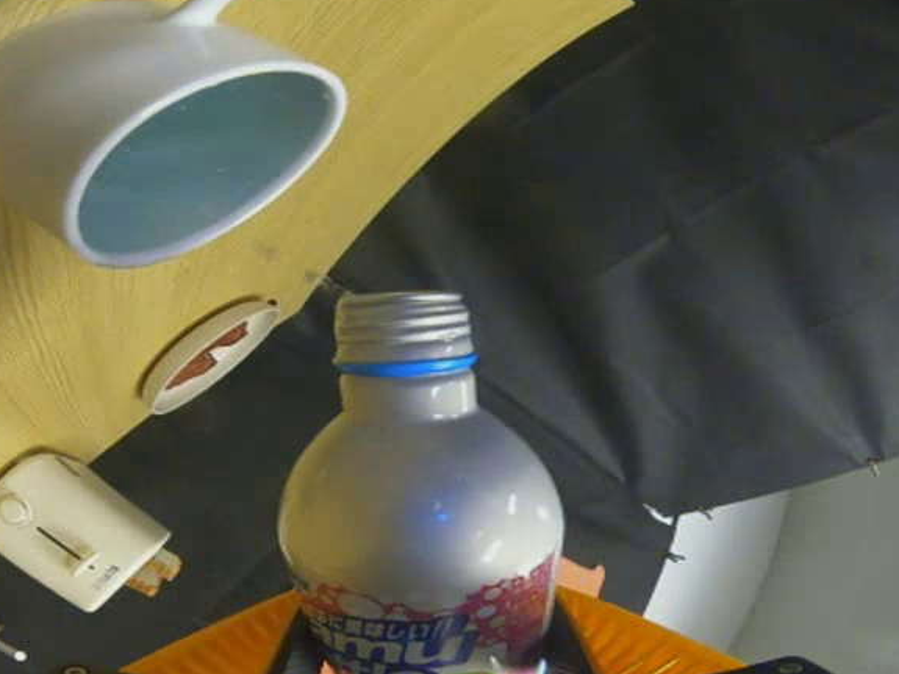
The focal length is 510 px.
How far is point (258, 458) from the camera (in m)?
0.824
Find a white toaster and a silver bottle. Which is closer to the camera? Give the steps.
White toaster: at (69, 530), depth: about 38.7 cm
Silver bottle: at (421, 516), depth: about 9.4 cm
Depths: 9.4 < 38.7
Closer: silver bottle
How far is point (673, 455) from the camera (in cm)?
101.2
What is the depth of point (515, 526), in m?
0.098
